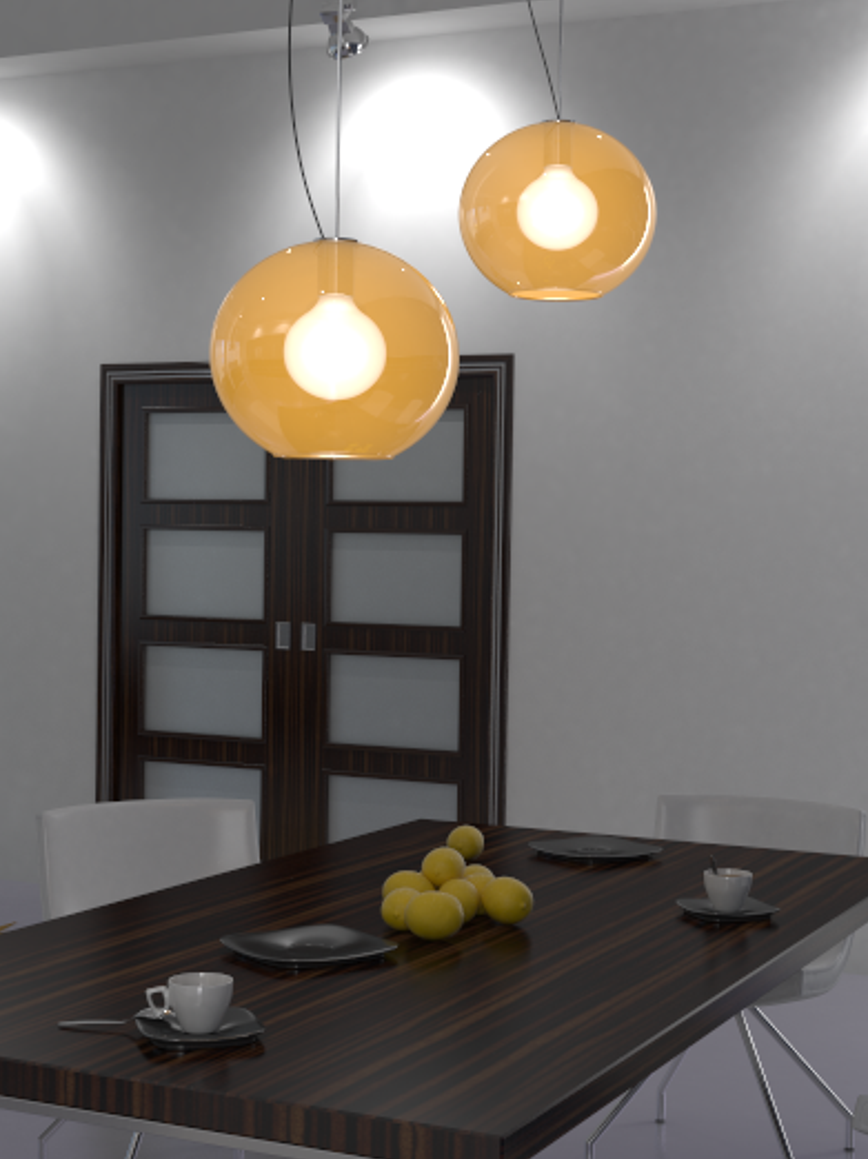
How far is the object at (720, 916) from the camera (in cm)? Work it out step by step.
Endpoints: (679, 907), (777, 908)
Physical span: about 16.6 cm
Span in the image = sqrt((777 - 679)^2 + (908 - 907)^2) = 98 px
Focal length: about 1970 px
Distance from the camera = focal length * physical span / span in the image = 1970 * 16.6 / 98 = 333.7 cm
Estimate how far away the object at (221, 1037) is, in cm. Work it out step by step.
Endpoints: (136, 1030), (263, 1028)
Physical span: about 15.9 cm
Span in the image = sqrt((263 - 136)^2 + (1030 - 1028)^2) = 127 px
Distance from the camera = focal length * physical span / span in the image = 1970 * 15.9 / 127 = 246.6 cm
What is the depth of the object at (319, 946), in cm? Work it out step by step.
Endpoints: (236, 955), (388, 939)
Physical span: about 23.0 cm
Span in the image = sqrt((388 - 236)^2 + (955 - 939)^2) = 153 px
Distance from the camera = focal length * physical span / span in the image = 1970 * 23.0 / 153 = 296.1 cm
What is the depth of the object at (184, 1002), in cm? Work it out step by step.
Endpoints: (145, 998), (230, 998)
Physical span: about 10.7 cm
Span in the image = 230 - 145 = 85 px
Distance from the camera = focal length * physical span / span in the image = 1970 * 10.7 / 85 = 248.0 cm
